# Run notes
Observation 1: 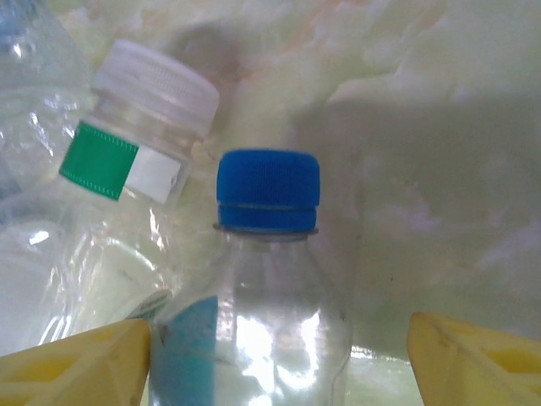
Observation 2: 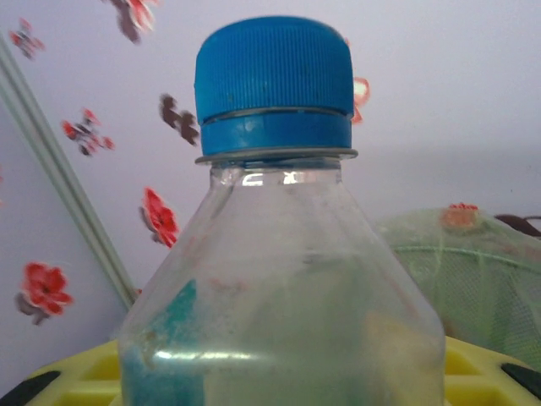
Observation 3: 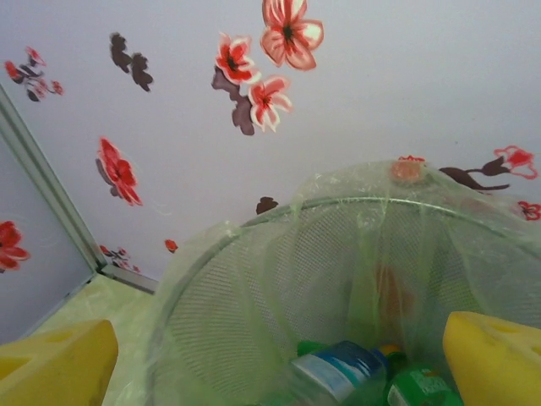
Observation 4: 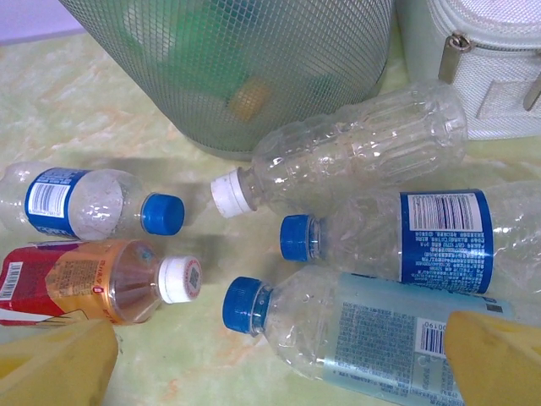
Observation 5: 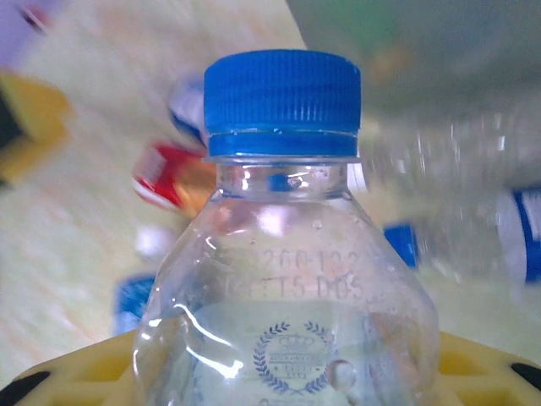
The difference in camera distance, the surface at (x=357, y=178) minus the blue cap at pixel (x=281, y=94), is 15.6cm.
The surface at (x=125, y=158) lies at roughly 36.7cm from the camera.
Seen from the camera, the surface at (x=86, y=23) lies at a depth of 49.0cm.
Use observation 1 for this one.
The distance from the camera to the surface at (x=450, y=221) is 11.2cm.
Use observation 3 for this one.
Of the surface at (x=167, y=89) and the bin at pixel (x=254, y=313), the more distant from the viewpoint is the surface at (x=167, y=89).
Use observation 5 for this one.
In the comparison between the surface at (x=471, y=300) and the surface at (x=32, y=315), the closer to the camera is the surface at (x=471, y=300).
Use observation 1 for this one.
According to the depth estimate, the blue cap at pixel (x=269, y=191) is 8.5cm from the camera.
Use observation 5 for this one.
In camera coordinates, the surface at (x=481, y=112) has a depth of 19.2cm.
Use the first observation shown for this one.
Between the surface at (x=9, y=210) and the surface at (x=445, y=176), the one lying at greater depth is the surface at (x=9, y=210).
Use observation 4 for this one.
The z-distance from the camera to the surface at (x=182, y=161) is 30.0cm.
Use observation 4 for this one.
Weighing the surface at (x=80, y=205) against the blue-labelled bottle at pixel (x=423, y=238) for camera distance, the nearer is the blue-labelled bottle at pixel (x=423, y=238).
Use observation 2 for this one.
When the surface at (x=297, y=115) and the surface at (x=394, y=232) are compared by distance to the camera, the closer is the surface at (x=297, y=115).
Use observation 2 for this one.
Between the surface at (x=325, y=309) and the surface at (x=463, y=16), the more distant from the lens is the surface at (x=463, y=16).
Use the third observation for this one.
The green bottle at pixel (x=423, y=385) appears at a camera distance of 28.6cm.
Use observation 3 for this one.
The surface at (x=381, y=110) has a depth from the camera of 27.5cm.
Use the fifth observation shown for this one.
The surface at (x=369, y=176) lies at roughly 26.2cm from the camera.
